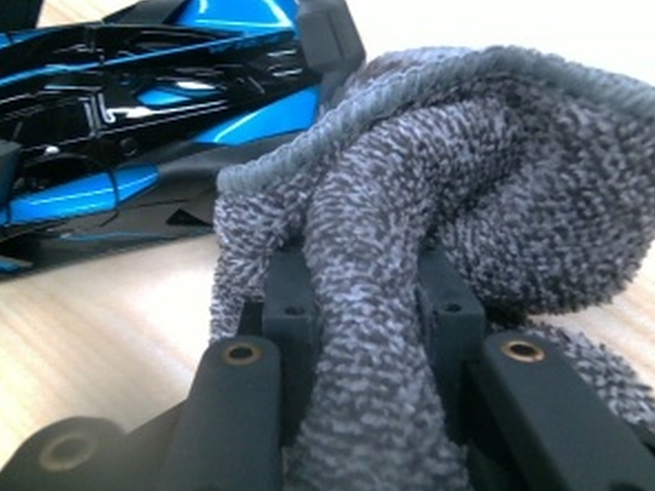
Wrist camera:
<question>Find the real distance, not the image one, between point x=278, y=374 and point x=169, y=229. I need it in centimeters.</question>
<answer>7.5</answer>
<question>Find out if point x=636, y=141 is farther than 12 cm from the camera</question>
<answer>No.</answer>
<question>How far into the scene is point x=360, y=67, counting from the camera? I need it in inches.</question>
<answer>4.6</answer>
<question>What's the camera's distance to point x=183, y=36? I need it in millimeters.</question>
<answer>120</answer>
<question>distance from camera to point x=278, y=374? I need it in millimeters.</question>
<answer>61</answer>
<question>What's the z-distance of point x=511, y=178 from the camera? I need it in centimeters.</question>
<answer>8.2</answer>
